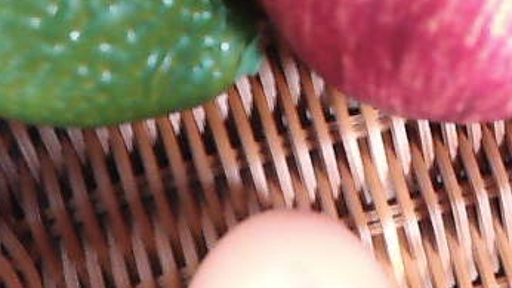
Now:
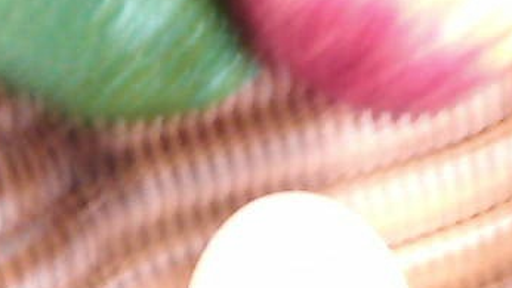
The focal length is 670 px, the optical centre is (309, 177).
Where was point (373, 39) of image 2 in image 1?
out of view
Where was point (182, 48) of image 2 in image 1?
[150, 15]
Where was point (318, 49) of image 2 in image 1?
[352, 2]
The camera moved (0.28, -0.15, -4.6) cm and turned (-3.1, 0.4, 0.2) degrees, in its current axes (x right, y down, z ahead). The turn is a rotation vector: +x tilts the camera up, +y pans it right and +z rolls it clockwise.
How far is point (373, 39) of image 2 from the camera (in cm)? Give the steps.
In image 1: out of view, so can't triangulate
Depth: about 12.0 cm
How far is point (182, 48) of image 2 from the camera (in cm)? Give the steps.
In image 1: (150, 15)
Lens distortion: small
With the camera's turn undone = (150, 15) rotated by (3.1, -0.4, -0.2) degrees = (142, -24)
Shift in y = -24 - 48 = -72 px
Pixels from centre = -24 - 177 = -201 px
Depth = (focal length * move down - pixels from centre * move ahead) / shift = (670 * (-0.15) - (-201) * (-4.6)) / (-72) = (-100.5 - 924.6) / (-72) = -1025.1 / (-72) = 14.2 cm
